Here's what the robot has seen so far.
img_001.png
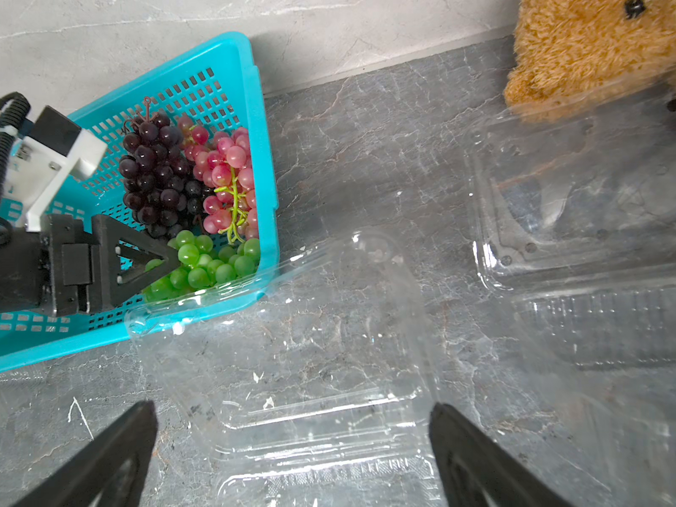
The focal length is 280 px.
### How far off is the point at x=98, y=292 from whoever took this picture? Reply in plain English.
Approximately 17 cm.

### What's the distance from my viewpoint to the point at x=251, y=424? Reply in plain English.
Maybe 26 cm.

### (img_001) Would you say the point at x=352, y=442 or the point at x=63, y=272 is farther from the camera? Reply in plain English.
The point at x=352, y=442 is more distant.

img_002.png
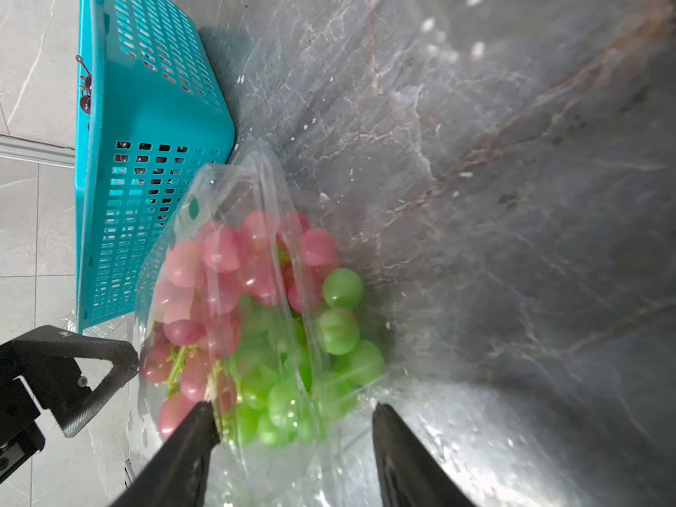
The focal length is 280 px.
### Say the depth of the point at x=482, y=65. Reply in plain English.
The depth is 11 cm.

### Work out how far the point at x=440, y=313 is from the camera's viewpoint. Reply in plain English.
I'd estimate 12 cm.

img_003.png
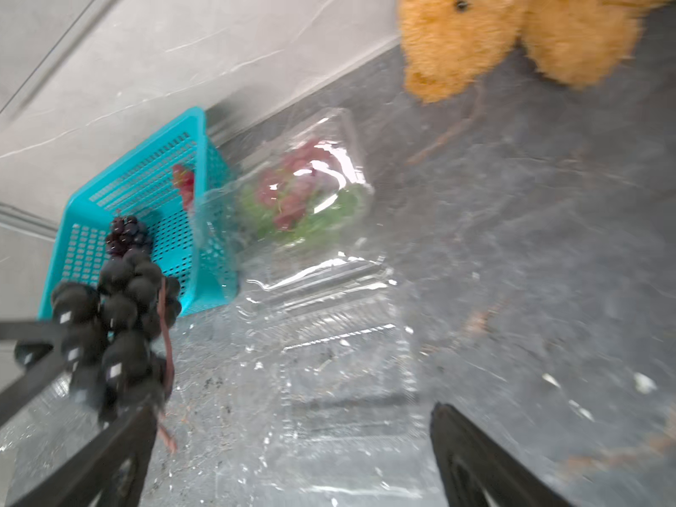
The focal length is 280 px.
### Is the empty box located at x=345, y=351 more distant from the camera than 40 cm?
No

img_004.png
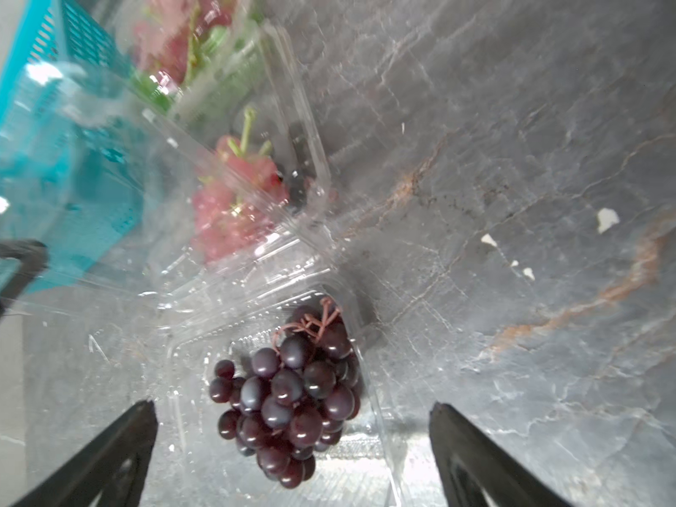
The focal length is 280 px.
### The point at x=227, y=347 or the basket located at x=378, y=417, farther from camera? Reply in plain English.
the point at x=227, y=347

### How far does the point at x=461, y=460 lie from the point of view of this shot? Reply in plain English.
It's 9 cm away.

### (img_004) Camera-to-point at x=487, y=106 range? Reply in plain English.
Its depth is about 18 cm.

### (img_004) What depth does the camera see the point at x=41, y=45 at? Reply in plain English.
Roughly 29 cm.

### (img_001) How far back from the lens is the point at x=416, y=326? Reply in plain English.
It's 26 cm away.

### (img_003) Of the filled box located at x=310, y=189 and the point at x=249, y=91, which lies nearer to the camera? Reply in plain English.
The filled box located at x=310, y=189 is closer to the camera.

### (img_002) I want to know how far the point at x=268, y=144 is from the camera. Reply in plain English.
About 21 cm.

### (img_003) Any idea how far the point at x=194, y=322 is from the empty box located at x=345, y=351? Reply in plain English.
My estimate is 23 cm.

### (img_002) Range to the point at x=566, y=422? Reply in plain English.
Close to 10 cm.

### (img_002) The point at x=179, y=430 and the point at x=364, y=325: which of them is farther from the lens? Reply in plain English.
The point at x=364, y=325 is deeper.

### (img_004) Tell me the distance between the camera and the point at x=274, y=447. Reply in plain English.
Close to 17 cm.

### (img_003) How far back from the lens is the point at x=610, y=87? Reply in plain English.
Close to 29 cm.

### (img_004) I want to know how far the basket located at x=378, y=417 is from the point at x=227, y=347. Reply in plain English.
Best guess: 15 cm.

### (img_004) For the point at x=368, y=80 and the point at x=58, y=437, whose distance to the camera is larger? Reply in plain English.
It's the point at x=58, y=437.

